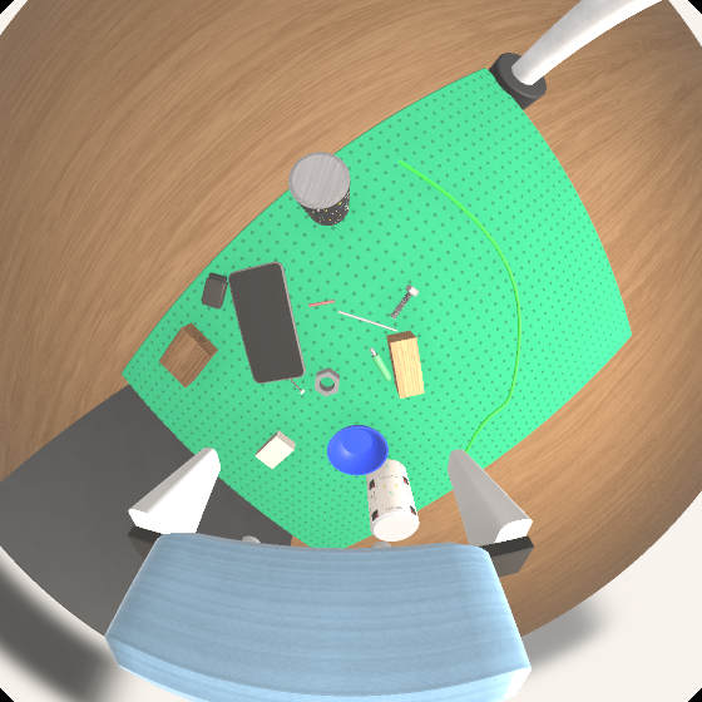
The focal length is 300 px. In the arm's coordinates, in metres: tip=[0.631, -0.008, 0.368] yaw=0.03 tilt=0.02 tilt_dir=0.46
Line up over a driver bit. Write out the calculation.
Driver bit: pixel (367, 321)
Where the gripper would land: (341, 327)
Gap right in the picture ~ 0.034 m
Gap up in the picture ~ 0.009 m
Picture right, in the arm's axes = (cos(yaw), sin(yaw)) = (cos(0.03), sin(0.03)) = (1.000, 0.030)
Picture up, in the arm's axes = (-sin(yaw), cos(yaw)) = (-0.030, 1.000)
Move = gap right * picture right + gap up * picture up = 0.034 * (1.000, 0.030) + 0.009 * (-0.030, 1.000) = (0.034, 0.010) m
New position = tip + move = (0.631, -0.008) + (0.034, 0.010) = (0.665, 0.002) m
Length of the move = sqrt(0.034**2 + 0.010**2) = 0.035 m
Already lined up (within 0.02 m)? 0.035 >= 0.02, so no
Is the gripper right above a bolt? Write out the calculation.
Bolt: pixel (404, 300)
Where the gripper would land: (341, 327)
Gap right in the picture ~ 0.080 m
Gap up in the picture ~ 0.038 m
Picture right, in the arm's axes = (cos(yaw), sin(yaw)) = (cos(0.03), sin(0.03)) = (1.000, 0.030)
Picture up, in the arm's axes = (-sin(yaw), cos(yaw)) = (-0.030, 1.000)
Move = gap right * picture right + gap up * picture up = 0.080 * (1.000, 0.030) + 0.038 * (-0.030, 1.000) = (0.079, 0.040) m
New position = tip + move = (0.631, -0.008) + (0.079, 0.040) = (0.710, 0.032) m
Length of the move = sqrt(0.079**2 + 0.040**2) = 0.089 m
Lined up (within 0.02 m)? 0.089 >= 0.02, so no
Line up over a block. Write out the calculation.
Block: pixel (405, 364)
Where the gripper would land: (341, 327)
Gap right in the picture ~ 0.080 m
Gap up in the picture ~ -0.038 m
Picture right, in the arm's axes = (cos(yaw), sin(yaw)) = (cos(0.03), sin(0.03)) = (1.000, 0.030)
Picture up, in the arm's axes = (-sin(yaw), cos(yaw)) = (-0.030, 1.000)
Move = gap right * picture right + gap up * picture up = 0.080 * (1.000, 0.030) + (-0.038) * (-0.030, 1.000) = (0.081, -0.036) m
New position = tip + move = (0.631, -0.008) + (0.081, -0.036) = (0.712, -0.044) m
Length of the move = sqrt(0.081**2 + (-0.036)**2) = 0.089 m
Already lined up (within 0.02 m)? 0.089 >= 0.02, so no
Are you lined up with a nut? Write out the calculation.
Nut: pixel (324, 387)
Where the gripper would land: (341, 327)
Gap right in the picture ~ -0.025 m
Gap up in the picture ~ -0.082 m
Picture right, in the arm's axes = (cos(yaw), sin(yaw)) = (cos(0.03), sin(0.03)) = (1.000, 0.030)
Picture up, in the arm's axes = (-sin(yaw), cos(yaw)) = (-0.030, 1.000)
Move = gap right * picture right + gap up * picture up = -0.025 * (1.000, 0.030) + (-0.082) * (-0.030, 1.000) = (-0.023, -0.083) m
New position = tip + move = (0.631, -0.008) + (-0.023, -0.083) = (0.608, -0.091) m
Length of the move = sqrt((-0.023)**2 + (-0.083)**2) = 0.086 m
Lined up (within 0.02 m)? 0.086 >= 0.02, so no
